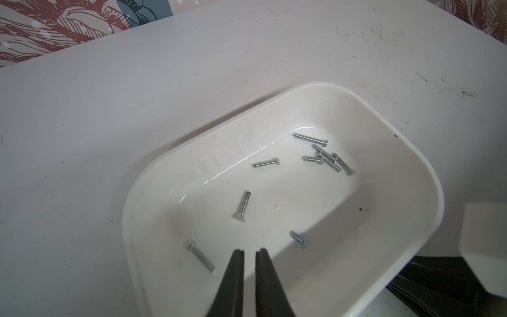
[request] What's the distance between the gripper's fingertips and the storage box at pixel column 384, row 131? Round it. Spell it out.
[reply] eighteen centimetres
